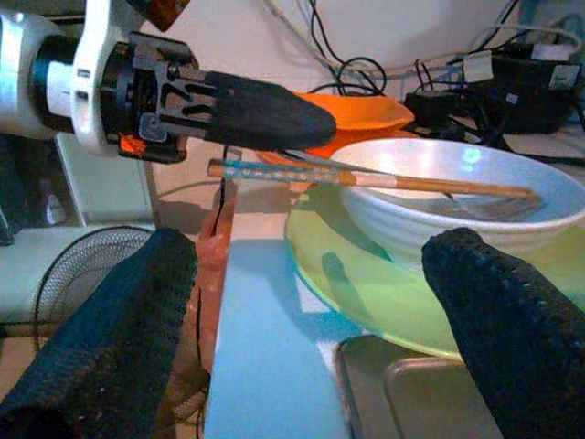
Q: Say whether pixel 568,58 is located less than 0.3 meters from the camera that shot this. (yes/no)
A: no
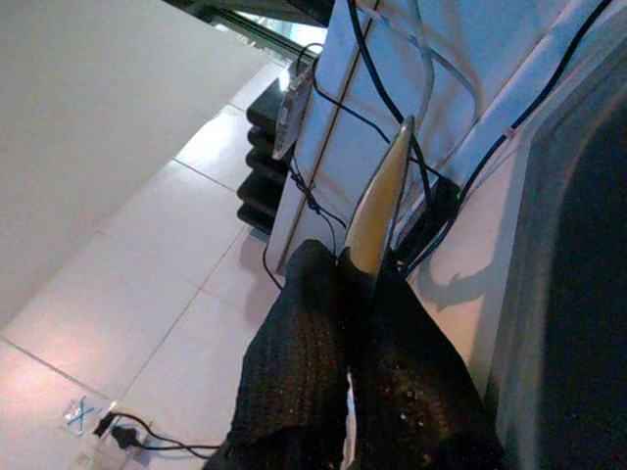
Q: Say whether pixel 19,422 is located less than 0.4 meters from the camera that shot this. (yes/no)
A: no
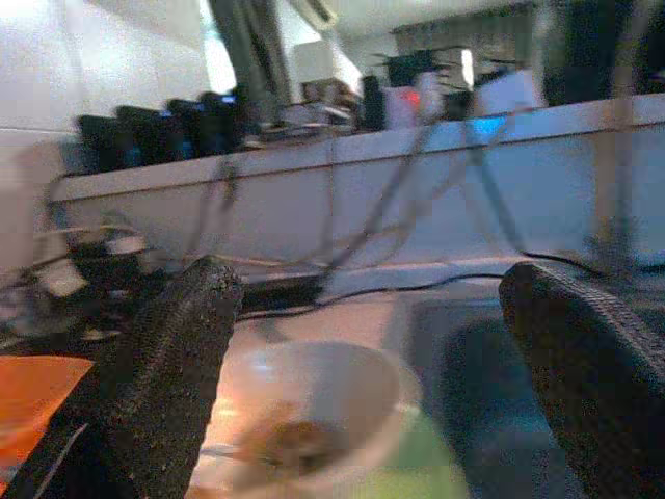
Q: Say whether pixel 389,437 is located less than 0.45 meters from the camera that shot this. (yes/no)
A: yes
